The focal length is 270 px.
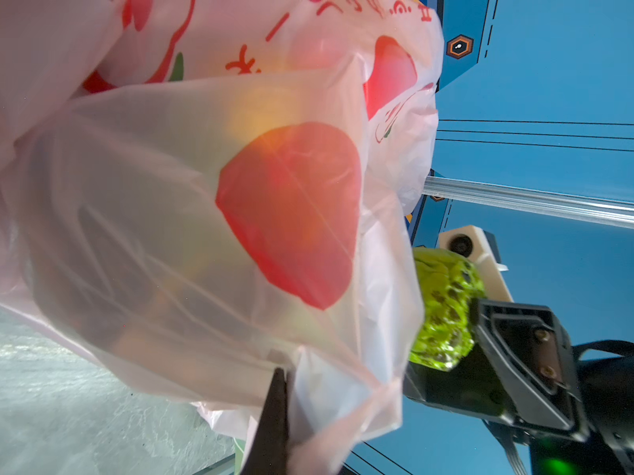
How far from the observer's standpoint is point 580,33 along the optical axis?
0.436 meters

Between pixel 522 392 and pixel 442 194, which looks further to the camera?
pixel 442 194

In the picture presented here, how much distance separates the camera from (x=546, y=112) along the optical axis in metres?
0.559

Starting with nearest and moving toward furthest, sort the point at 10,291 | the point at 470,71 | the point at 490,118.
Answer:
the point at 10,291, the point at 470,71, the point at 490,118

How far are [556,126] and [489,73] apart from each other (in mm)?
176

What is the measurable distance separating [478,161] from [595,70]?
0.279m

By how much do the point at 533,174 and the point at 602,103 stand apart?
0.698 feet

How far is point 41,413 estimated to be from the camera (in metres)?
0.148

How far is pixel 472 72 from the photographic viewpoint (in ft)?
1.791

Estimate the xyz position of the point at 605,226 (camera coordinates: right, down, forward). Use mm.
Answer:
(704, -26, 732)

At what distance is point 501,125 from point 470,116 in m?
0.065

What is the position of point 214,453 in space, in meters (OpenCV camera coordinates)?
(-0.128, 0.250, 0.320)

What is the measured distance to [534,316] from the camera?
0.174 metres

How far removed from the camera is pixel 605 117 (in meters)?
0.530

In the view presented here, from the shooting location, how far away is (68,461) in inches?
6.64

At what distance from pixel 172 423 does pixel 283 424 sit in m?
0.253

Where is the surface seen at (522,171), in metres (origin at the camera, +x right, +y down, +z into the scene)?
(0.503, -0.153, 0.713)

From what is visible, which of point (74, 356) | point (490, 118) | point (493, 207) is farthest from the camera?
point (493, 207)

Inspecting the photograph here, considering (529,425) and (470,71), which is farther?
(470,71)

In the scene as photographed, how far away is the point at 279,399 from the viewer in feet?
0.244

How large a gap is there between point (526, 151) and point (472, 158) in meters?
0.110

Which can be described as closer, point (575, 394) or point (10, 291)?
point (10, 291)

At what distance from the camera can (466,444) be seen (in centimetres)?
70.5
